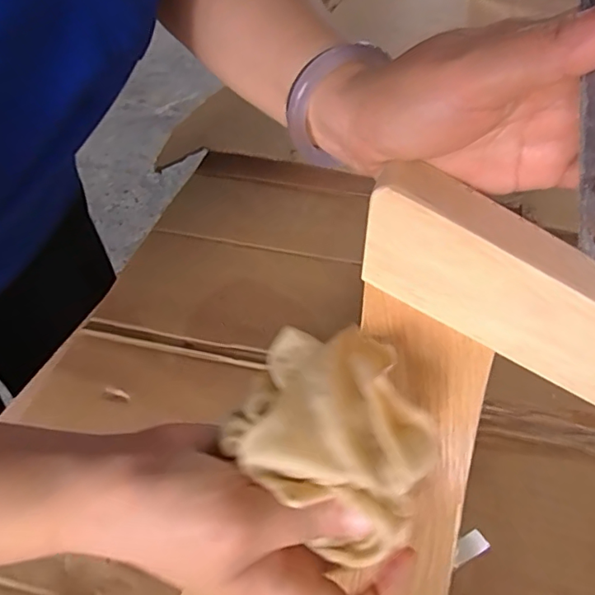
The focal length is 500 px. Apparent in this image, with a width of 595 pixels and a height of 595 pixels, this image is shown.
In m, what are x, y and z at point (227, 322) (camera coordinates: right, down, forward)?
(-0.063, 0.020, 0.505)

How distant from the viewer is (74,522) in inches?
9.21

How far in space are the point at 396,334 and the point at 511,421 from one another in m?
0.207

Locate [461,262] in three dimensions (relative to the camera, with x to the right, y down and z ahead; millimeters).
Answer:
(75, -17, 218)

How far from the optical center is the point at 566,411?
43.6cm

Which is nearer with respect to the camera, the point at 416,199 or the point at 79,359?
the point at 416,199

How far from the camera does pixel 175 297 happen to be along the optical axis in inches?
20.73

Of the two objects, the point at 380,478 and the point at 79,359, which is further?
the point at 79,359

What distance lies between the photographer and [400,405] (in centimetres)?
24.1

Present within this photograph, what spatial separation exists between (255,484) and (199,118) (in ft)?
1.900

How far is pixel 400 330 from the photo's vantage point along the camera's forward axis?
0.930 ft

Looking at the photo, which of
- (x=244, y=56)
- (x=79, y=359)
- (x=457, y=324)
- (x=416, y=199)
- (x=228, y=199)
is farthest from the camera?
(x=228, y=199)

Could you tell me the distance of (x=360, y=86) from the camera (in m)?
0.206

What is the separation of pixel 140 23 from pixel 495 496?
1.312 ft

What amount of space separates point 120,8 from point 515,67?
7.82 inches

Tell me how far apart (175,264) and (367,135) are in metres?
0.382

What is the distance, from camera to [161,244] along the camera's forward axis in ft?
1.887

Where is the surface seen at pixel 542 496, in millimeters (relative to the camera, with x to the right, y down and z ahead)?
(193, 152, 391)

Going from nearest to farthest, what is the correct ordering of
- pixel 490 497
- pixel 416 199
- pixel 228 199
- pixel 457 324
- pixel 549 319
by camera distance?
pixel 416 199, pixel 549 319, pixel 457 324, pixel 490 497, pixel 228 199

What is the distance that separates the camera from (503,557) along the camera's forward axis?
1.197 ft

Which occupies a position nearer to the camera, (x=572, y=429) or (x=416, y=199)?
(x=416, y=199)

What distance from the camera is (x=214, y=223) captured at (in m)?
0.591

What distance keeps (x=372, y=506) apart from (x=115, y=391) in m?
0.312
